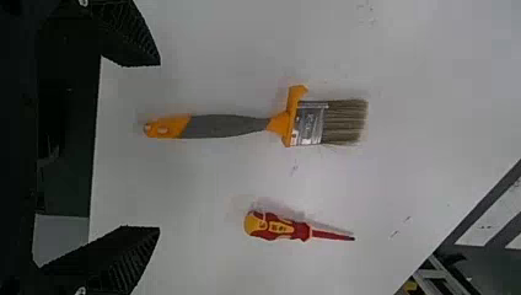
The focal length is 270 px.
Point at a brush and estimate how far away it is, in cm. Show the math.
Location: (326, 122)
Edge pixels: (148, 122), (366, 113)
Apparent span = sqrt((366 - 148)^2 + (122 - 113)^2) = 218 px
Physical span ≈ 21.9 cm
Distance from the camera = focal length * physical span / apparent span = 270 * 21.9 / 218 = 27.1 cm
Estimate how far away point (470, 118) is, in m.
0.351
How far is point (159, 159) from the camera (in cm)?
27.4
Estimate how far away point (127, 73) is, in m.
0.225
